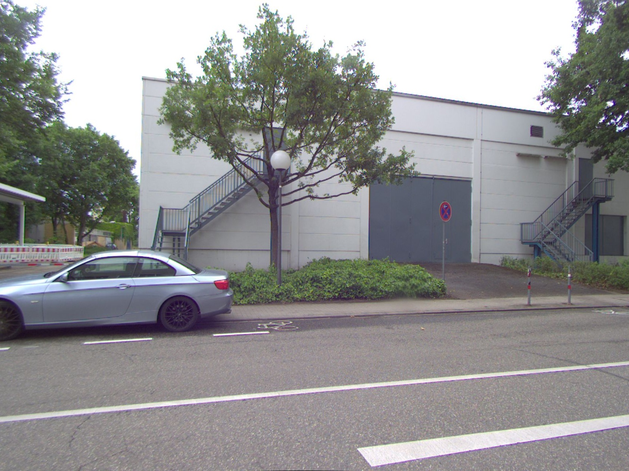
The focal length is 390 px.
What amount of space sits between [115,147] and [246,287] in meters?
38.0

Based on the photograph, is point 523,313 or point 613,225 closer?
point 523,313

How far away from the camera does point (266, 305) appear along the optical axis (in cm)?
941

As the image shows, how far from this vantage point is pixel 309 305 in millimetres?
9473

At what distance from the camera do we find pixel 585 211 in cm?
2257

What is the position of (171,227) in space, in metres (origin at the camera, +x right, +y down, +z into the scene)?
(-5.85, -0.30, 15.72)

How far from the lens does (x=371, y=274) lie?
11543 millimetres

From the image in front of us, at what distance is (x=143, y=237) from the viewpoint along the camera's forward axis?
611 inches

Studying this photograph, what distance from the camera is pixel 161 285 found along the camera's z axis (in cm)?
681

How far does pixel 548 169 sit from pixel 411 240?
9.38 m

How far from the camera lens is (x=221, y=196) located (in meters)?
16.5

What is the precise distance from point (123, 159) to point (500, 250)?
41.4 meters

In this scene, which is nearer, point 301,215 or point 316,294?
point 316,294

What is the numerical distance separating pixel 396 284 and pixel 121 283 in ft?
24.1

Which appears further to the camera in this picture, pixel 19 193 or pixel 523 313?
pixel 19 193

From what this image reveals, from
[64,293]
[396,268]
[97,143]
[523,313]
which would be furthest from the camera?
[97,143]

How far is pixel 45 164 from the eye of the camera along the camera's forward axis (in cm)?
3543

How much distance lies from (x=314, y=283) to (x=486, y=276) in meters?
7.72

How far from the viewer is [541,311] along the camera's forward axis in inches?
378

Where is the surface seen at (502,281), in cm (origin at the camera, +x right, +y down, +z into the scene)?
(675, 159, 1407)

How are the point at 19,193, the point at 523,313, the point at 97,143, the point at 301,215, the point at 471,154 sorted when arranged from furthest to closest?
the point at 97,143
the point at 19,193
the point at 471,154
the point at 301,215
the point at 523,313

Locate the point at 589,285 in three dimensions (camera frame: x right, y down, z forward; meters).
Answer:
(9.74, 1.72, 13.94)

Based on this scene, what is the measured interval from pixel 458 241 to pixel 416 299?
10.7 m
